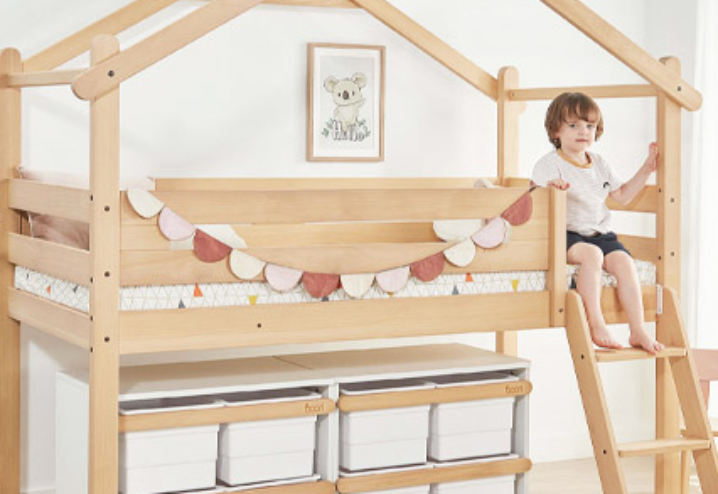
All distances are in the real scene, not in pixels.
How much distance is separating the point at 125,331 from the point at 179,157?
120 centimetres

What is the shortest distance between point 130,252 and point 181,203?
0.63ft

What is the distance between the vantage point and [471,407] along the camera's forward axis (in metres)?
3.69

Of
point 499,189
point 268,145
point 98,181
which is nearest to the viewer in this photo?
point 98,181

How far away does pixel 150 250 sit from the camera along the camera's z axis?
3142mm

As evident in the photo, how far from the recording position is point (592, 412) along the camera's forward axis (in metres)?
3.55

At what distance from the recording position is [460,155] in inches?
186

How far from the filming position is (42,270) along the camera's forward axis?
139 inches

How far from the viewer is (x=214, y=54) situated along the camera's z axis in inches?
168

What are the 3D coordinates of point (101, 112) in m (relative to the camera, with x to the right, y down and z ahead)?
(-0.61, -0.32, 3.05)

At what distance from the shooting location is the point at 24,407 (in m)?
4.07

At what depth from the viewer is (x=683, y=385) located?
3.72 meters

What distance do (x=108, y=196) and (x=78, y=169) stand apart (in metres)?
1.08

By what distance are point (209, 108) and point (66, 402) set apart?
123cm

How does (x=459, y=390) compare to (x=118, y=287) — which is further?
(x=459, y=390)

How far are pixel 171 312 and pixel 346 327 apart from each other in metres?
0.48

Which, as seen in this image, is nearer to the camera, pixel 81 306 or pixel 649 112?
pixel 81 306

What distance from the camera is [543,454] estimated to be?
489 cm

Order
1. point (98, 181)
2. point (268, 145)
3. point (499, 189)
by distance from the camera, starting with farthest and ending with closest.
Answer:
point (268, 145) → point (499, 189) → point (98, 181)

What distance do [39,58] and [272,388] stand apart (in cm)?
129

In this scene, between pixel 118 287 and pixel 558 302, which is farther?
pixel 558 302

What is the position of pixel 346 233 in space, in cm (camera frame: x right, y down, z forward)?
(-4, -4, 377)

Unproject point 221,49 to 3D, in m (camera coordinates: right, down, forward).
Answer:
(-0.46, -0.66, 4.27)
